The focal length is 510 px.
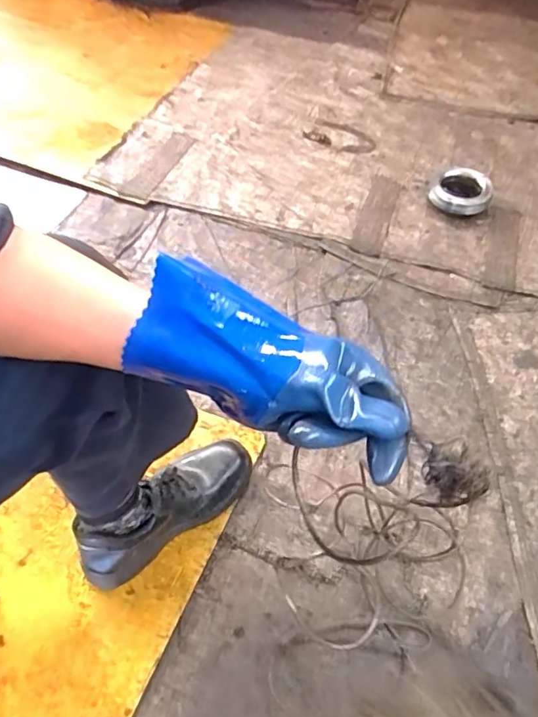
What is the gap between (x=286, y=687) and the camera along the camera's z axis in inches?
25.69

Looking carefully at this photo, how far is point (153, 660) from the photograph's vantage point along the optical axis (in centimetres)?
68.7

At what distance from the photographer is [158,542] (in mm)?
748

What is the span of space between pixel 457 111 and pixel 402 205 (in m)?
0.480

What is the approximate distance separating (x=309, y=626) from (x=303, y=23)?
6.132 ft

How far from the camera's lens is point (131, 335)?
14.17 inches

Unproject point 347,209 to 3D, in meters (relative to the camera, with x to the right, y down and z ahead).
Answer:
(0.193, -0.351, 1.191)

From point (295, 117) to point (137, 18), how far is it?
2.725ft

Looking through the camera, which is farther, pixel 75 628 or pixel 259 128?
pixel 259 128

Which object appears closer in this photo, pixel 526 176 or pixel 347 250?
pixel 347 250

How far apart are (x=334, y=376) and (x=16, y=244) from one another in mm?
222

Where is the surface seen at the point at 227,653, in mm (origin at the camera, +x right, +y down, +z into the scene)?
(-49, 391, 687)

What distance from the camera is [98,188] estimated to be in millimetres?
1278

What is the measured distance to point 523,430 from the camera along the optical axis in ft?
2.750

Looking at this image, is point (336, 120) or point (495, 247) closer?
point (495, 247)

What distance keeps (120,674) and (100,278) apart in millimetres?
556

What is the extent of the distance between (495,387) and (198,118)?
1.093 m

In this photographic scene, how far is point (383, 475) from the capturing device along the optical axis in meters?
0.335

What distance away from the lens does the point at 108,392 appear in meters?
0.457

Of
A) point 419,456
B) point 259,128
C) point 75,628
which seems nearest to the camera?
point 75,628

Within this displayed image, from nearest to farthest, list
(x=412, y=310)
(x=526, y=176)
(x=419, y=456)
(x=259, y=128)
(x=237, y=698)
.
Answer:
(x=237, y=698) → (x=419, y=456) → (x=412, y=310) → (x=526, y=176) → (x=259, y=128)

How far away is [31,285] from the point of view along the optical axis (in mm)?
360

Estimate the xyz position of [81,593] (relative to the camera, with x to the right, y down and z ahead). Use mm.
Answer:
(-247, 321, 741)
